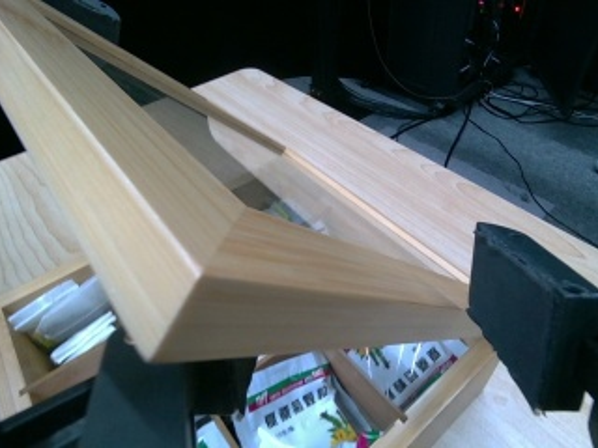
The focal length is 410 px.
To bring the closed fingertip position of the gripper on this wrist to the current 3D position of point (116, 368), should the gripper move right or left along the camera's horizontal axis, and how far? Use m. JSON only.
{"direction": "left", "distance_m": 0.045}

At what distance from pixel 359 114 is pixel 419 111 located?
10.02 inches

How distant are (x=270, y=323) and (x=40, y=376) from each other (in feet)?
0.824

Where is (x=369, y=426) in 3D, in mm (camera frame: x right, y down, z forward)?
(37, 107, 212)

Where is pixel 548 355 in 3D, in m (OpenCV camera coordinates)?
(0.043, 0.023, 0.067)

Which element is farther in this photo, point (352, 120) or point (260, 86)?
point (260, 86)

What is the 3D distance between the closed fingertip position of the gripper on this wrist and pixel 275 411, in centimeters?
13.9

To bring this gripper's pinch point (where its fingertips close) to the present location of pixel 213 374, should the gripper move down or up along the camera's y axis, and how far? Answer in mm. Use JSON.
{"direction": "down", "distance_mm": 18}

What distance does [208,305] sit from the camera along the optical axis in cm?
5.1

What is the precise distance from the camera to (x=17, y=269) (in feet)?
1.283

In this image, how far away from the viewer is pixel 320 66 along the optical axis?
1559 millimetres

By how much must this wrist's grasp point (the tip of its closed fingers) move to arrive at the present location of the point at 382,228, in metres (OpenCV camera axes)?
(0.039, -0.003, 0.169)

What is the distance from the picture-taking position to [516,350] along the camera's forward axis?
0.251 feet

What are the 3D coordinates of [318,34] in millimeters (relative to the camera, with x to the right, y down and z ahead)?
(74, -693, 1478)

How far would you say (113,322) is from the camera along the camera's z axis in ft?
0.910

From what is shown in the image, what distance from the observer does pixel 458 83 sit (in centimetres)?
161.1

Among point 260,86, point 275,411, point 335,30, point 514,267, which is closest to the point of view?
point 514,267

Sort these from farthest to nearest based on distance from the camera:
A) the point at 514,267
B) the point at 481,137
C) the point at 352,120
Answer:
1. the point at 481,137
2. the point at 352,120
3. the point at 514,267

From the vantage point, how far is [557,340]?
65 millimetres

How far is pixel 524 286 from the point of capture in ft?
0.241

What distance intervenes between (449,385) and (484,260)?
14.0cm

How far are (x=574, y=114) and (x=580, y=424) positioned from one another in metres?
1.807

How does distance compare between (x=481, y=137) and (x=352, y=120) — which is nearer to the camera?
(x=352, y=120)

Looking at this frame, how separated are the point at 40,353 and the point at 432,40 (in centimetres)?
159.0

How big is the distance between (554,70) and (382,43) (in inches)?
27.66

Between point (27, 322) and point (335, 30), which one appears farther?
point (335, 30)

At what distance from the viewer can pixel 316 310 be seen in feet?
0.221
